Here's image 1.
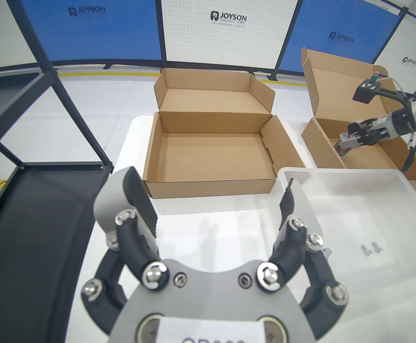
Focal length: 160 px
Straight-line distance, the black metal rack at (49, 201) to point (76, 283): 29.4 cm.
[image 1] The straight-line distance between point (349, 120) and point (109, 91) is 199.2 cm.
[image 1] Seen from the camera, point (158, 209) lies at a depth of 31.0 cm.
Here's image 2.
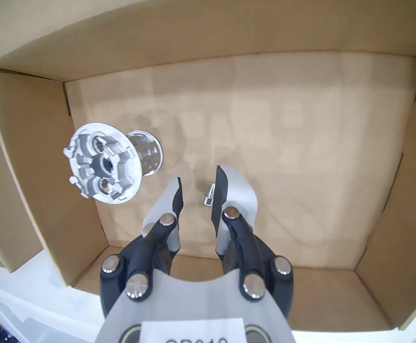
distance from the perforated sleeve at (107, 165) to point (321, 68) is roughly 17.5 cm
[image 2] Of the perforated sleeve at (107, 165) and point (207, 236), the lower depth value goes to the perforated sleeve at (107, 165).
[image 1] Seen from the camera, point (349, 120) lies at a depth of 45.2 cm.
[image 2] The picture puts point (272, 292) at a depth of 6.3 cm.
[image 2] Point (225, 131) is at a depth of 14.1 cm.
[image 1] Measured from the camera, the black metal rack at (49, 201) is 48.1 cm away.
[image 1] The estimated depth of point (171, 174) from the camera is 36.1 cm.
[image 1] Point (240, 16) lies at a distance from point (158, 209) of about 206.6 cm.
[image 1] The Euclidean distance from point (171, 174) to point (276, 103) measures 181.2 cm.
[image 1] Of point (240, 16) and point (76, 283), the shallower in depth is point (76, 283).
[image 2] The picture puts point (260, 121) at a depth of 13.3 cm.
